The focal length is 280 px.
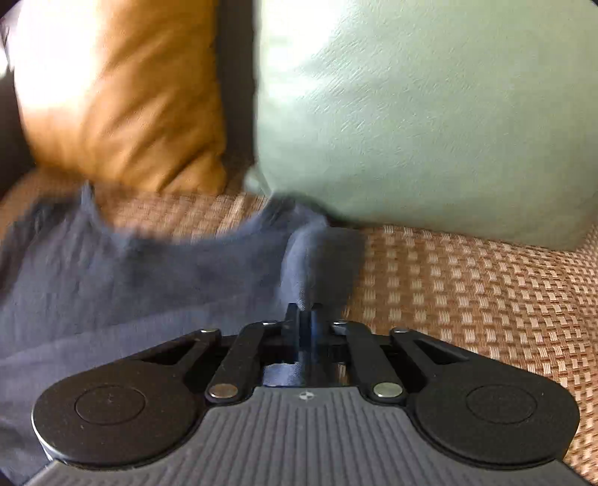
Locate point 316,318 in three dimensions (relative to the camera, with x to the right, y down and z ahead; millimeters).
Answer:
(4, 28, 110)

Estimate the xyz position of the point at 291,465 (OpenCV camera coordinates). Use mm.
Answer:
(-3, 37, 37)

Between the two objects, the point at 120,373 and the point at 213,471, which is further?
the point at 120,373

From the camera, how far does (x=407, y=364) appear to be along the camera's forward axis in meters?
0.072

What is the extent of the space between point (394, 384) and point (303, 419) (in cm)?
2.4

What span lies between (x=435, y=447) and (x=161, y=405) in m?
0.057

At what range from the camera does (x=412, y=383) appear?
0.067 metres

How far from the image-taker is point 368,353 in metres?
0.074

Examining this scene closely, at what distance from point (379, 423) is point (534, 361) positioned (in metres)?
0.230

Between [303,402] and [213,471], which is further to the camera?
[303,402]

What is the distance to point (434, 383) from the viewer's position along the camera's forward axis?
5.7cm

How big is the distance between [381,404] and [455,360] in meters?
0.031

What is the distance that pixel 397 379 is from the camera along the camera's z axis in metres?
0.061

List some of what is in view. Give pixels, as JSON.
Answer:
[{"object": "shirt", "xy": [142, 276]}]

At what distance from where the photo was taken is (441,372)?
0.060m

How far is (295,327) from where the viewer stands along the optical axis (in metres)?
0.102

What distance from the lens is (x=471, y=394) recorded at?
0.050 metres
